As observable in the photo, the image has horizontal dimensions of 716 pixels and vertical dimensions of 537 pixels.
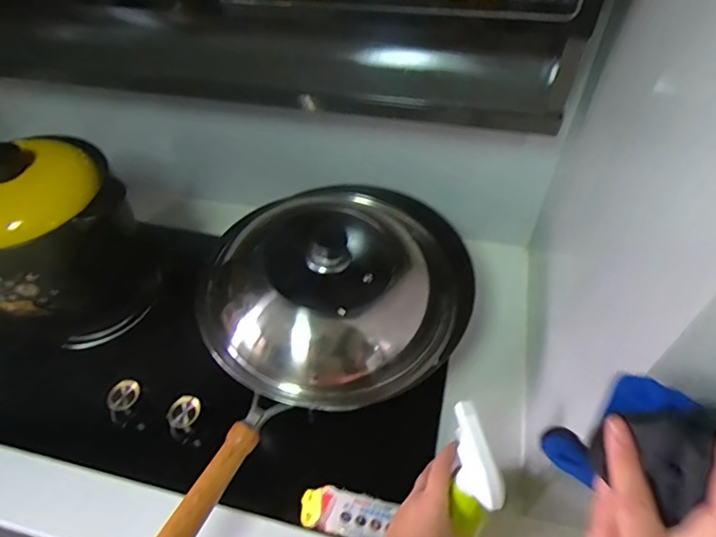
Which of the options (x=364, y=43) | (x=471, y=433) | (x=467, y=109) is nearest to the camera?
(x=471, y=433)

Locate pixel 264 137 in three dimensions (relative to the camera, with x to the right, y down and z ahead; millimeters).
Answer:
(-172, -242, 931)

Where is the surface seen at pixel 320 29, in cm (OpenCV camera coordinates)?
(-7.6, -48.8, 103.2)

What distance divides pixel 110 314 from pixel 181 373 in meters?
0.140

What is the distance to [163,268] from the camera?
75.5cm

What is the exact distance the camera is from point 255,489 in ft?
2.470

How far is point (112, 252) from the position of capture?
66.3 centimetres

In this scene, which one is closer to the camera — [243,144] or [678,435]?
[678,435]

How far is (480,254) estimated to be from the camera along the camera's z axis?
2.867ft

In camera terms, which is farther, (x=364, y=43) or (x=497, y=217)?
(x=364, y=43)

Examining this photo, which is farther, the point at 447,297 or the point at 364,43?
the point at 364,43

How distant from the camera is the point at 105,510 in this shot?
2.088 ft

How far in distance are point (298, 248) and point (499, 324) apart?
33.7 cm

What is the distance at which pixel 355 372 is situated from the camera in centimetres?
59.7

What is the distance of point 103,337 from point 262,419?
1.189 feet

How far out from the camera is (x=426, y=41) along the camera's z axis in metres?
1.013

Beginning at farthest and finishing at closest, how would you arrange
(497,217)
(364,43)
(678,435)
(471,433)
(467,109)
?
1. (364,43)
2. (497,217)
3. (467,109)
4. (471,433)
5. (678,435)

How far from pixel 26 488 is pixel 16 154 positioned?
1.384 feet

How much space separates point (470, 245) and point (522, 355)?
22.9 cm

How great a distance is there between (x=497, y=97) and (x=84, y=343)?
2.311 feet

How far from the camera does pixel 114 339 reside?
774 mm

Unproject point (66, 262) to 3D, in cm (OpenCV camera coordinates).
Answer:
(-36.0, -0.8, 61.7)

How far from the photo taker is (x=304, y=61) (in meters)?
1.091
